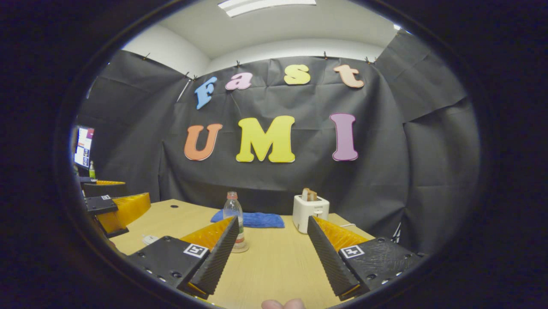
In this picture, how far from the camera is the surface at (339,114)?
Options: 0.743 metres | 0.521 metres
0.743 metres
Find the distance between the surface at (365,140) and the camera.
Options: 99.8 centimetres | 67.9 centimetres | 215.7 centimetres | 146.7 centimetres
67.9 centimetres
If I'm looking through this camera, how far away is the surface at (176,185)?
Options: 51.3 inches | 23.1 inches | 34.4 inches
34.4 inches
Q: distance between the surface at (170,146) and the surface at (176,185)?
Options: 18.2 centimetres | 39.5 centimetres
39.5 centimetres
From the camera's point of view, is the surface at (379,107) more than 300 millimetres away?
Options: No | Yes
Yes
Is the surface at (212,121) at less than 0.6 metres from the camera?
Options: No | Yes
No
